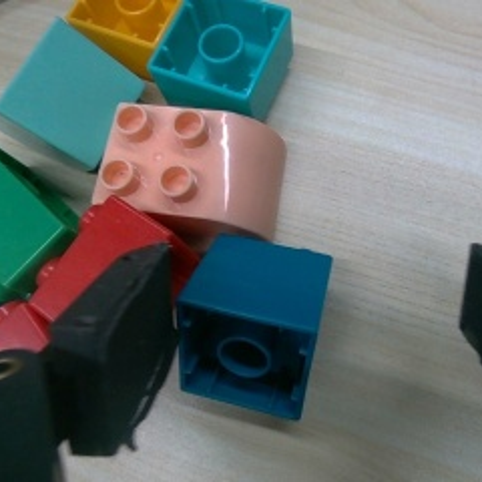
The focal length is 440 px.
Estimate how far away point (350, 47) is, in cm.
14.6
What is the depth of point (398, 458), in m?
0.112
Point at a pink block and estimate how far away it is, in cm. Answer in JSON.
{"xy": [191, 161], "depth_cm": 11.6}
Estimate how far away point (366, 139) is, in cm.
13.6
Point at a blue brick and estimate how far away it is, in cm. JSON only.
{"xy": [252, 300], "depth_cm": 8.5}
